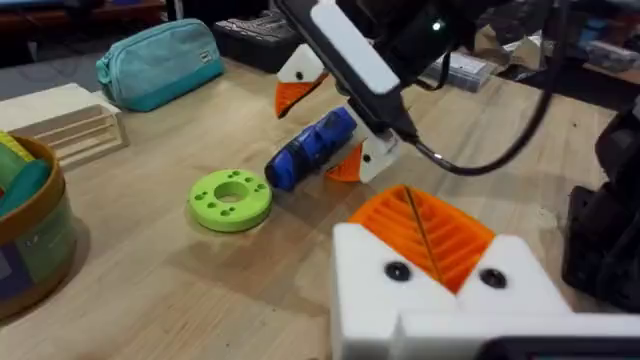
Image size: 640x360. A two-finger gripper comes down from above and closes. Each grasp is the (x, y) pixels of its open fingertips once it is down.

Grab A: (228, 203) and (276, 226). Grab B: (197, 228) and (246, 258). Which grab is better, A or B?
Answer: A

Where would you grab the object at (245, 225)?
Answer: [[233, 200], [258, 236]]

